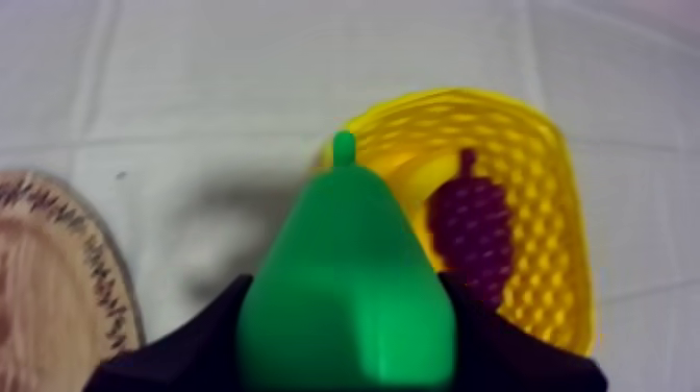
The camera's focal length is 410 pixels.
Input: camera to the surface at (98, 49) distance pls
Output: ~31.6 centimetres
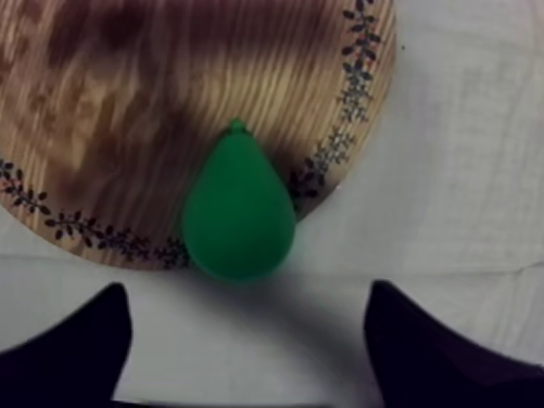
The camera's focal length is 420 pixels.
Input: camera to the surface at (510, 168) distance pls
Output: ~27.9 centimetres
